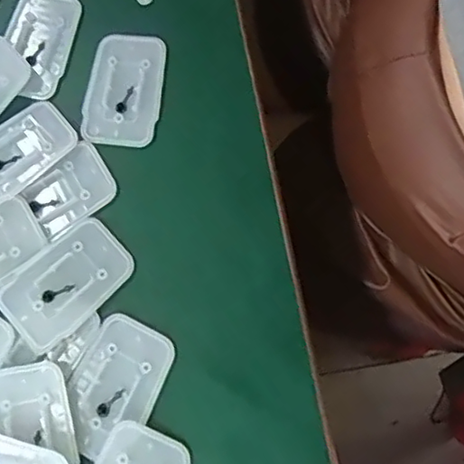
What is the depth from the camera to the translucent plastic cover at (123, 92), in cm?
36.0
